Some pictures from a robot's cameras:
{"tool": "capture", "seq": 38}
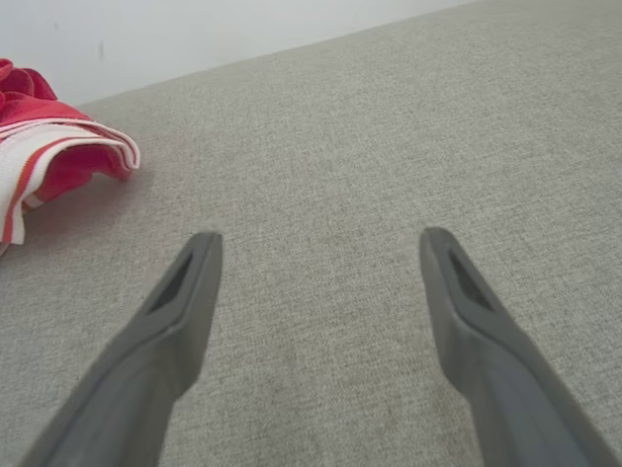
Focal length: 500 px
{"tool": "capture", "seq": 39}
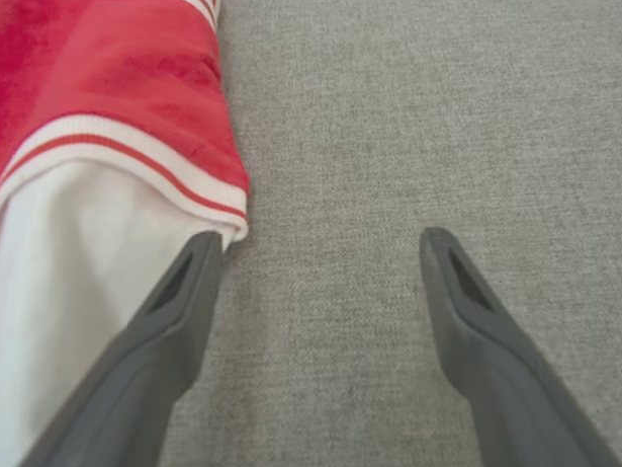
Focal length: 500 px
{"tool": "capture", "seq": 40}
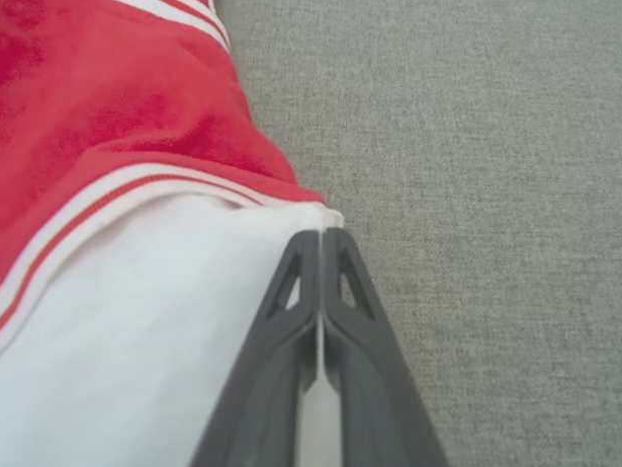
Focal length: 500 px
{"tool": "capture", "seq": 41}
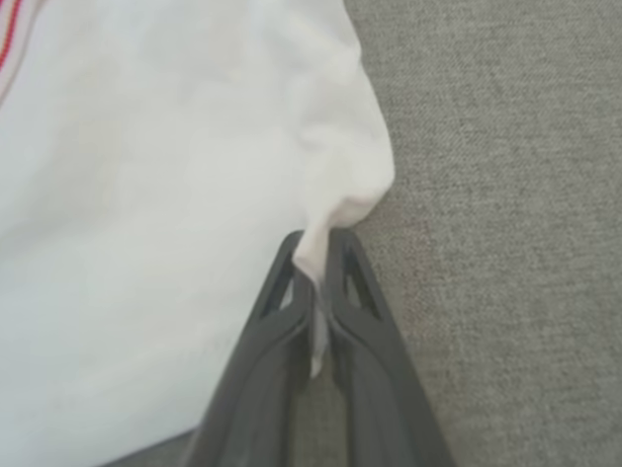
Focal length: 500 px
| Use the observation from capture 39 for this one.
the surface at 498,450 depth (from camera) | 7 centimetres |
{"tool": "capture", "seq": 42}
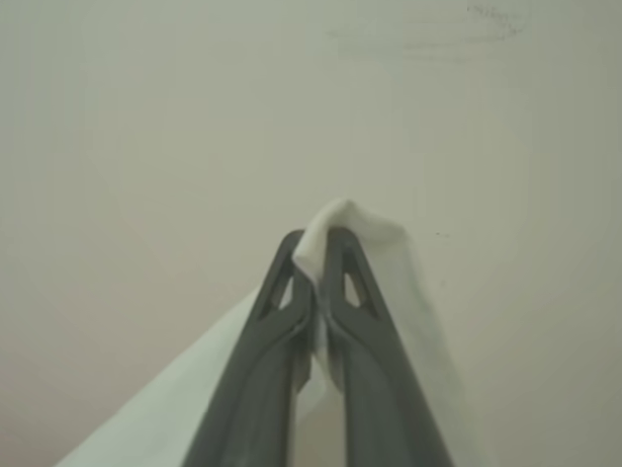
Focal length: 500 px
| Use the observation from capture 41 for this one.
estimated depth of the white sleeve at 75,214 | 11 centimetres |
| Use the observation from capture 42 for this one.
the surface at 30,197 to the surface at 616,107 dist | 36 centimetres |
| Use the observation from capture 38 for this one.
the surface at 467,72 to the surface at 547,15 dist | 12 centimetres |
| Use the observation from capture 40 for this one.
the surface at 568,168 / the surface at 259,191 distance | 10 centimetres |
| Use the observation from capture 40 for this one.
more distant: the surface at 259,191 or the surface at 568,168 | The surface at 568,168 |
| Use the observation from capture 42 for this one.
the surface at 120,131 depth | 32 centimetres |
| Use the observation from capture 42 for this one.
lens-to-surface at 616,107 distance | 27 centimetres |
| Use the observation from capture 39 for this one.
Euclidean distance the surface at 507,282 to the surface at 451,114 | 6 centimetres |
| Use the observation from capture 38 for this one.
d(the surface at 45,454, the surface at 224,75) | 36 centimetres |
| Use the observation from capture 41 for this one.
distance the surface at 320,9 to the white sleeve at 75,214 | 7 centimetres |
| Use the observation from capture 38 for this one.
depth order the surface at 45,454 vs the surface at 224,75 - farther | The surface at 224,75 |
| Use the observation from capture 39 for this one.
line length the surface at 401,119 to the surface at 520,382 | 11 centimetres |
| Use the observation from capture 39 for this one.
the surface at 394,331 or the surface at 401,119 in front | The surface at 394,331 |
